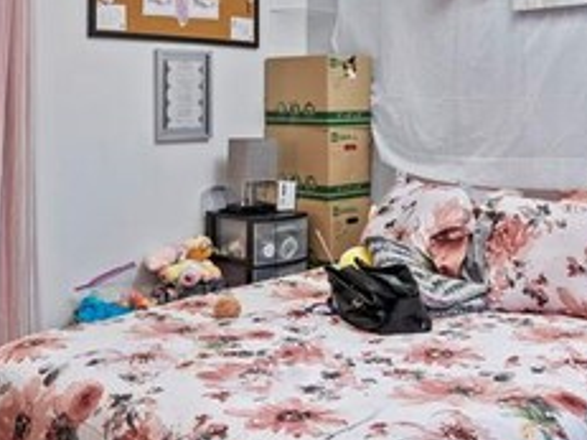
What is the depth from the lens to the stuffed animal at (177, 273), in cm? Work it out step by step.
Edge pixels: (145, 292), (220, 268)
Actual span across the line of sight ≈ 36.0 cm
Span in the image = √((220 − 145)² + (292 − 268)²) = 79 px
Focal length ≈ 820 px
Distance = focal length × actual span / span in the image = 820 × 36.0 / 79 = 373.7 cm
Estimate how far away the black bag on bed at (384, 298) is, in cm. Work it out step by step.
Edge pixels: (330, 305), (427, 305)
Actual span across the line of sight ≈ 31.7 cm
Span in the image = 427 − 330 = 97 px
Distance = focal length × actual span / span in the image = 820 × 31.7 / 97 = 268.0 cm
